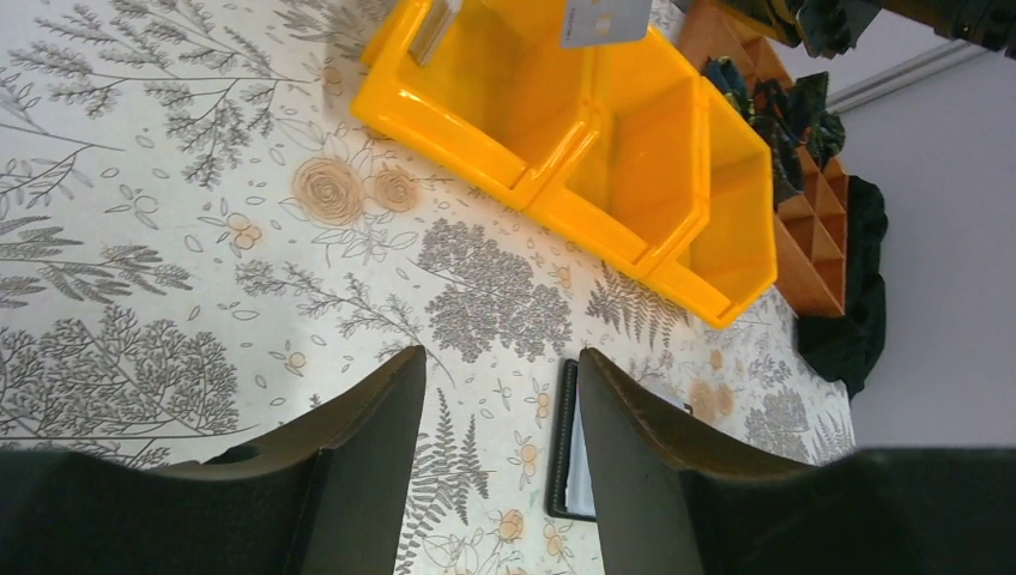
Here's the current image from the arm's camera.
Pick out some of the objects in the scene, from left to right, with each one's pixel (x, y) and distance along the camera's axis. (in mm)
1. yellow plastic bin: [499, 103]; 380 mm
2. yellow plastic bin: [633, 193]; 435 mm
3. yellow plastic bin: [732, 260]; 479 mm
4. black cloth: [787, 120]; 601 mm
5. brown compartment organizer: [810, 229]; 614 mm
6. black cloth: [847, 347]; 614 mm

